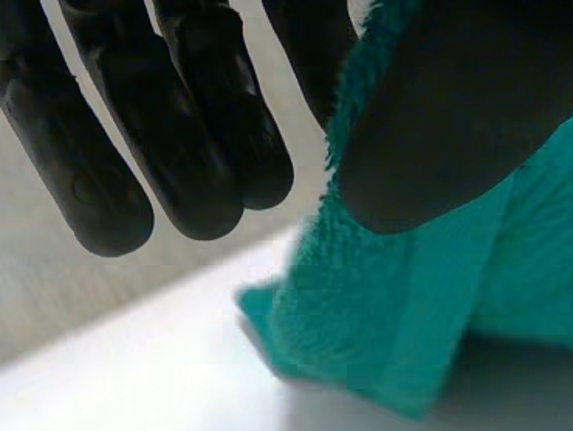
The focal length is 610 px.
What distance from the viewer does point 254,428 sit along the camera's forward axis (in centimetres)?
31.5

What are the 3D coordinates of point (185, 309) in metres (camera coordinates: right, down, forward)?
(-0.090, 0.084, 0.537)

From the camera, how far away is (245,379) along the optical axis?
371 millimetres

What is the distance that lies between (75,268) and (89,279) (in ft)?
0.057

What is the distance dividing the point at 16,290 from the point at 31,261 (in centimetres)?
3.3

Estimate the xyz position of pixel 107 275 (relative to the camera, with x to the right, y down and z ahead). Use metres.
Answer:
(-0.179, 0.060, 0.602)

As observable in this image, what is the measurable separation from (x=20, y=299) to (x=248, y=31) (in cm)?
34.5

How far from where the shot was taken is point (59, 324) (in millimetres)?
595

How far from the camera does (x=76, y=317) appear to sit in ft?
1.965

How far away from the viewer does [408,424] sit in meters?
0.267

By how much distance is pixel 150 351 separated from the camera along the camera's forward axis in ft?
1.552

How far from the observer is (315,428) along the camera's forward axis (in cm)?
29.3

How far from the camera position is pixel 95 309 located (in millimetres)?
603

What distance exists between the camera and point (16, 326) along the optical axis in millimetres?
584

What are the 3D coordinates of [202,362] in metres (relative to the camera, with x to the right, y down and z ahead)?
(-0.059, 0.102, 0.419)
